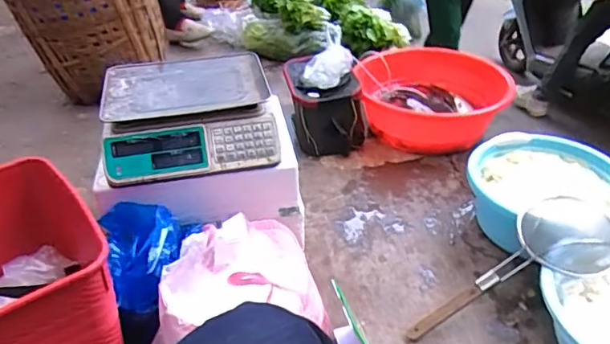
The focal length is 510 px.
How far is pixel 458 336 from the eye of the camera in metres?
0.975

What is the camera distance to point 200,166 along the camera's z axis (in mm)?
966

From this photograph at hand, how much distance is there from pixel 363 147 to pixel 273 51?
2.257 feet

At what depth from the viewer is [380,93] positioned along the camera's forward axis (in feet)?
5.429

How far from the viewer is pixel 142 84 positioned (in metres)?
1.091

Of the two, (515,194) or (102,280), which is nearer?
(102,280)

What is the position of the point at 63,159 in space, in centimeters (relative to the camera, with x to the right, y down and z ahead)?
(-73.6, -3.8, 155.5)

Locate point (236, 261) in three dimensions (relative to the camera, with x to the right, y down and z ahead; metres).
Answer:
(-0.109, 0.142, 0.813)

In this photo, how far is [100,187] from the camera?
97.2 centimetres

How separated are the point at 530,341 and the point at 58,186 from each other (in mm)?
921

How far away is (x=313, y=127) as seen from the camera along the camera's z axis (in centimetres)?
143.6

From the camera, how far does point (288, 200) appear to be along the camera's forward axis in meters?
1.040

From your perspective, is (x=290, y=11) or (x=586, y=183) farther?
(x=290, y=11)

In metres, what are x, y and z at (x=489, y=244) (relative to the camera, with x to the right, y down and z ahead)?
(0.418, 0.165, 1.162)

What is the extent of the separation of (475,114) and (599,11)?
4.940 feet

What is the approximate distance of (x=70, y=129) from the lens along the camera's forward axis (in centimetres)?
172.6

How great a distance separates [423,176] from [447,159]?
107 mm

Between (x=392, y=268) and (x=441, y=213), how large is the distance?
0.766 feet

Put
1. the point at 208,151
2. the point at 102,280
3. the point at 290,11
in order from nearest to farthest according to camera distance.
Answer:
the point at 102,280
the point at 208,151
the point at 290,11

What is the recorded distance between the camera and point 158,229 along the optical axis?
84.0cm

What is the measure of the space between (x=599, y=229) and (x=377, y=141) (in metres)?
0.673

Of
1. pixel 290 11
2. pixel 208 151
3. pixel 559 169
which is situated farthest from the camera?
pixel 290 11

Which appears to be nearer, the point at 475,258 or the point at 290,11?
the point at 475,258
